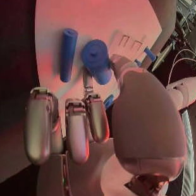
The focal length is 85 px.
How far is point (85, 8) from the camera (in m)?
0.066
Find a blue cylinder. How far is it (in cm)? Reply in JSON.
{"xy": [67, 55], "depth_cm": 7.3}
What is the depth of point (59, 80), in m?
0.104
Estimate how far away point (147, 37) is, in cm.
21.3
